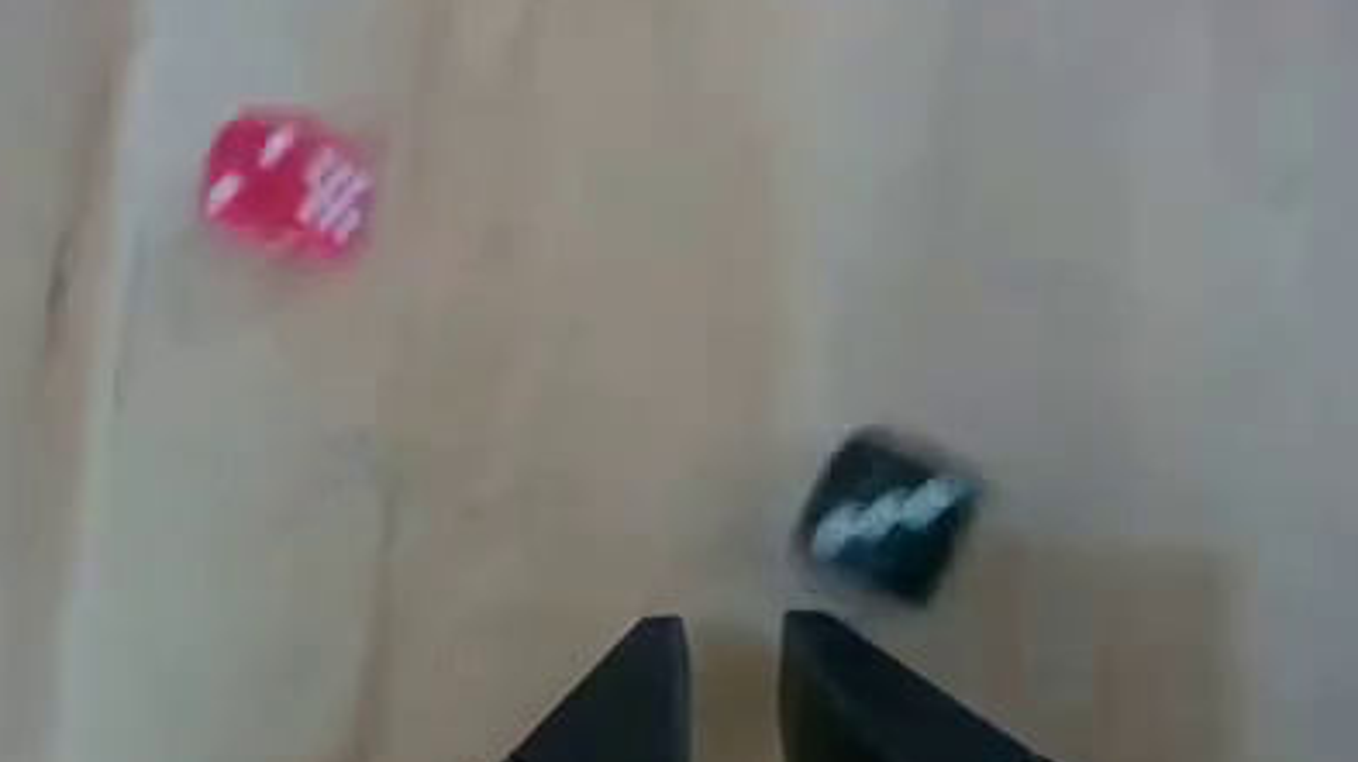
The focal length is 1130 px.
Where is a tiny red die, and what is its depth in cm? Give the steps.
Location: (287, 198)
Edges: (208, 156), (368, 209)
Span in the image = sqrt((368 - 208)^2 + (209 - 156)^2) = 169 px
Actual span ≈ 1.9 cm
Distance from the camera = focal length * actual span / span in the image = 1130 * 1.9 / 169 = 12.7 cm
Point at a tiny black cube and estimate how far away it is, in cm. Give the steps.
Location: (884, 522)
Edges: (816, 480), (955, 550)
Span in the image = sqrt((955 - 816)^2 + (550 - 480)^2) = 156 px
Actual span ≈ 1.5 cm
Distance from the camera = focal length * actual span / span in the image = 1130 * 1.5 / 156 = 10.9 cm
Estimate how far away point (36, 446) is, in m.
0.15
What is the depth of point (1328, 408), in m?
0.10
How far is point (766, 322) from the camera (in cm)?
12.2
